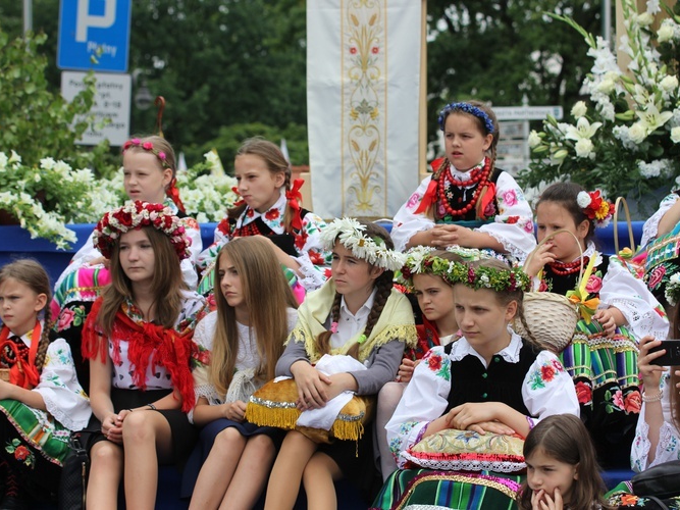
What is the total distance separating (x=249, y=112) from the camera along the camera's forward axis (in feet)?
189

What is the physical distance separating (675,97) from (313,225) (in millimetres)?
2556

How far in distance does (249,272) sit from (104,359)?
0.79 metres

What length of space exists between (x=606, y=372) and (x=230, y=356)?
1.77 meters

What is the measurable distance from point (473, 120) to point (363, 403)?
102 inches

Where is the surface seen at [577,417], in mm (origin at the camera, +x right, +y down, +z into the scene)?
(853, 584, 7742)

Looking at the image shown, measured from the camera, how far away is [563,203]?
10295mm

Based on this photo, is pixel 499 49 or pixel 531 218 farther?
pixel 499 49

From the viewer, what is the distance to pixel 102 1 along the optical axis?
19.3 meters

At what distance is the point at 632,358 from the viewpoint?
9.59m

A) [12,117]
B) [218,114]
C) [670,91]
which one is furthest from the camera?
[218,114]

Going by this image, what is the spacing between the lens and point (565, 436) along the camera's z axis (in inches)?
292

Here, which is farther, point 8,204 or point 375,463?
point 8,204

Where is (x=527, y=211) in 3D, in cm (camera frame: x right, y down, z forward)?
(97, -22, 1118)

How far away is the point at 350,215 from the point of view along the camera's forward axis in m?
14.2

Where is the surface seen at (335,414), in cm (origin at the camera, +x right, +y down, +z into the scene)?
(-2, 67, 901)

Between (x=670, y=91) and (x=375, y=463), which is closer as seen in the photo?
(x=375, y=463)

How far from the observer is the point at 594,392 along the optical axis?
9.45 metres

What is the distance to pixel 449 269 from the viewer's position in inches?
339

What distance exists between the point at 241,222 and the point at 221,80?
46008 millimetres

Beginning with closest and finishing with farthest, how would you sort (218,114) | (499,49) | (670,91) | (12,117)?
(670,91) → (12,117) → (499,49) → (218,114)

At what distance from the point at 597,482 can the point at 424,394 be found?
1.30m

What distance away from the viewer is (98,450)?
372 inches
